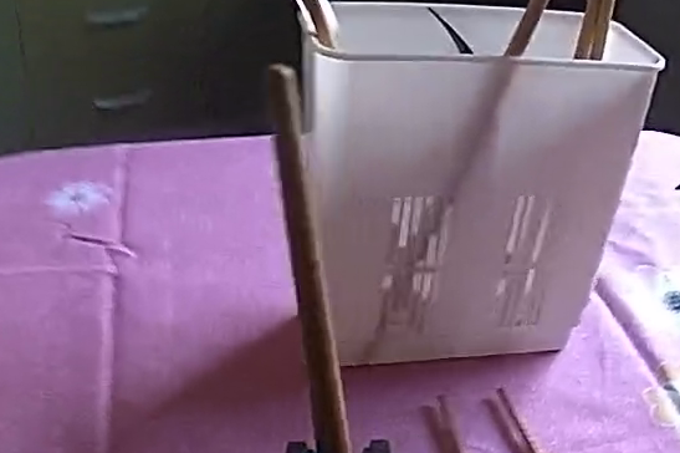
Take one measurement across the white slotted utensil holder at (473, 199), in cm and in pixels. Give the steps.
Actual size ≈ 16.5 cm
Edges: (472, 5), (500, 354)
Apparent size = √((500 − 472)² + (354 − 5)²) = 350 px
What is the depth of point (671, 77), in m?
1.066
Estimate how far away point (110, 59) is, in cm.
173.9
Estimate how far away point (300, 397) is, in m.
0.347
